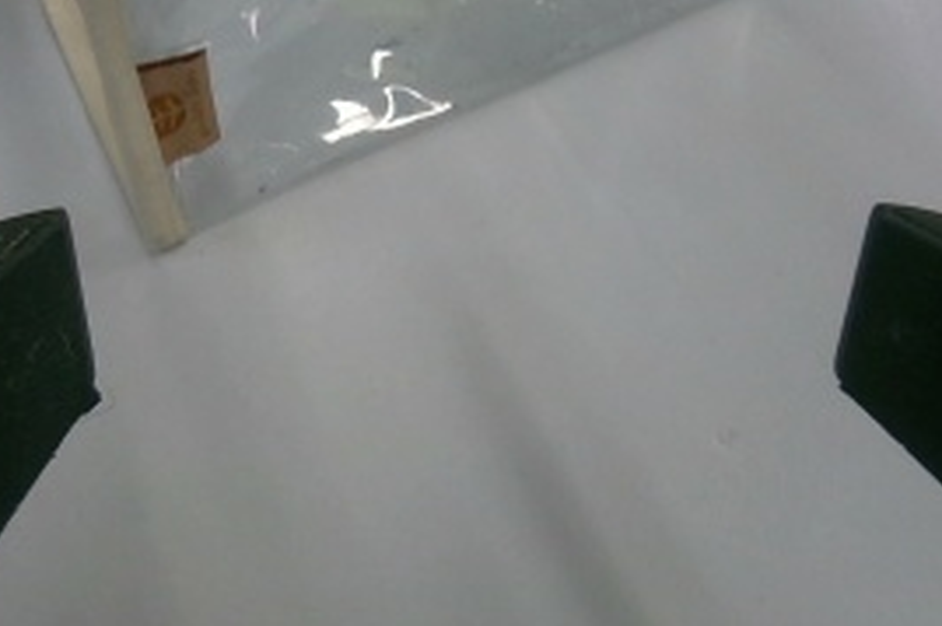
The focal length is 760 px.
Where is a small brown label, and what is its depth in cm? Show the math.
Position in the image: (176, 78)
Edge pixels: (151, 115), (213, 99)
Size in the image = √((213 - 151)² + (115 - 99)²) = 64 px
Real size ≈ 1.6 cm
Depth = focal length × real size / size in the image = 760 × 1.6 / 64 = 19.0 cm
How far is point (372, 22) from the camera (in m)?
0.257
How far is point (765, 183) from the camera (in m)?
0.214
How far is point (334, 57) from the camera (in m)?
0.251
